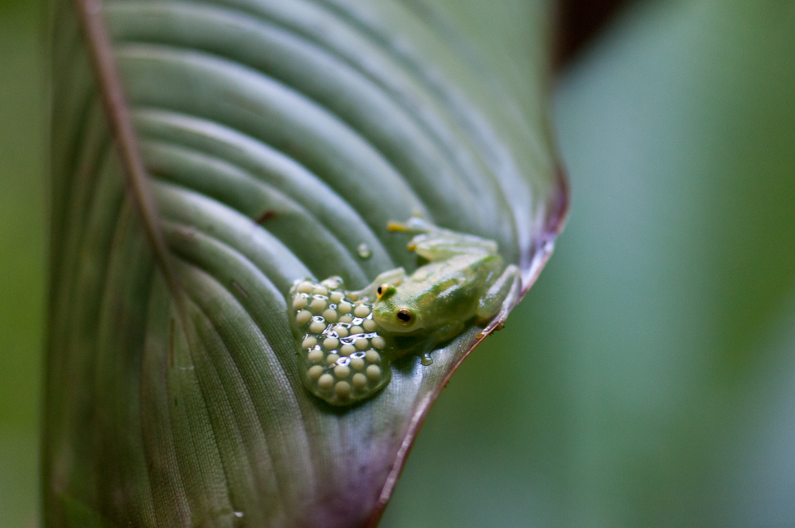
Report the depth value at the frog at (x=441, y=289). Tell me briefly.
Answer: Along the camera's viewing axis, the frog at (x=441, y=289) is 88 millimeters out.
